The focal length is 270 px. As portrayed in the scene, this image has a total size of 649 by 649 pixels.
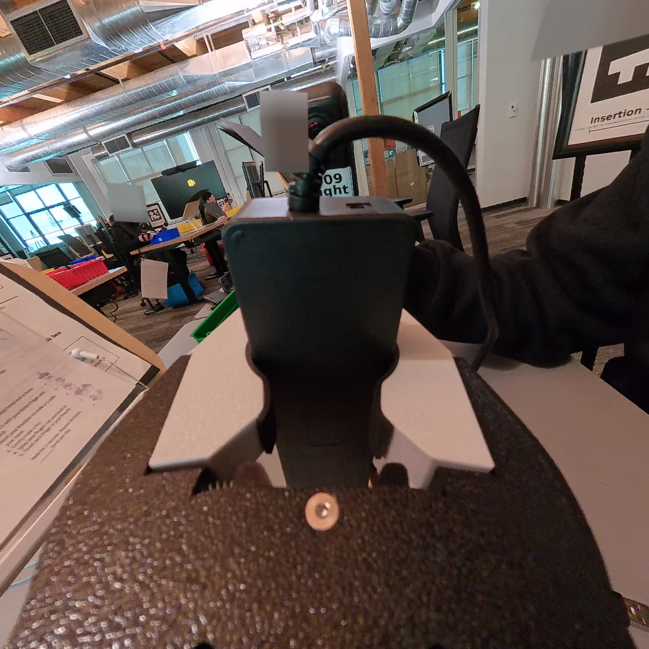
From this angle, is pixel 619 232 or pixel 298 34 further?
pixel 298 34

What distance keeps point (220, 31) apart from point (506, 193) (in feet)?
16.255

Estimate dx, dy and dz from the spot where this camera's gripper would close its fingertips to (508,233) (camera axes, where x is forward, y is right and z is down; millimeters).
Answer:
(2680, 1911, -937)

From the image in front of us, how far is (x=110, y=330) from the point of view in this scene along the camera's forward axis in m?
0.361

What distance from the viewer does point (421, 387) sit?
8.1cm

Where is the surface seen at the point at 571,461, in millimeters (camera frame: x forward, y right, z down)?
(248, 225, 125)

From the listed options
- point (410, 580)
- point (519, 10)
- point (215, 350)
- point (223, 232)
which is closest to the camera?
point (410, 580)

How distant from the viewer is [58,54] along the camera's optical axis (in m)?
2.602

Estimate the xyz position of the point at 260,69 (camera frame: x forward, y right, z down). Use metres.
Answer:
(4.802, -1.136, -4.504)

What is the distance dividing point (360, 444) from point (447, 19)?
5.700 meters

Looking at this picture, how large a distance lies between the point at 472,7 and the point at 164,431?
602.0 cm

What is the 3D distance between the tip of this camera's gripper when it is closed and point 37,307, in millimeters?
365

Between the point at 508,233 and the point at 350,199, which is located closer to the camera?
the point at 350,199

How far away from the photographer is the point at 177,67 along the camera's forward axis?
4392mm

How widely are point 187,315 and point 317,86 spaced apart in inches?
129.74

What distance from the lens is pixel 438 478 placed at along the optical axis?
61 mm

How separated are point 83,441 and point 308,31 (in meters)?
6.037

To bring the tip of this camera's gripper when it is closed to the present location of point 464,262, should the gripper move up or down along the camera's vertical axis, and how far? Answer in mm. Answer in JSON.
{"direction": "up", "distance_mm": 60}

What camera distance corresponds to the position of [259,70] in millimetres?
4844

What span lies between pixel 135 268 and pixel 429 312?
4.010 m

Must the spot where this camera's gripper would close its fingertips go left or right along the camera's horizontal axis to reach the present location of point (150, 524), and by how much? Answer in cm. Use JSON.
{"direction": "left", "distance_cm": 3.2}

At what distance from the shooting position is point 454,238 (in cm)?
118.9

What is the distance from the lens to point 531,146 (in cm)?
327.5

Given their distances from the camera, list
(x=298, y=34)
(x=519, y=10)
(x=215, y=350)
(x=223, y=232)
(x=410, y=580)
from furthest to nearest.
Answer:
(x=298, y=34), (x=519, y=10), (x=215, y=350), (x=223, y=232), (x=410, y=580)

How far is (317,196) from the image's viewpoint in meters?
0.067

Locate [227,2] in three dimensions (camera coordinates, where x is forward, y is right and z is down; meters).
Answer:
(2.599, -0.921, -3.077)

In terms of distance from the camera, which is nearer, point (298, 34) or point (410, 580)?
point (410, 580)
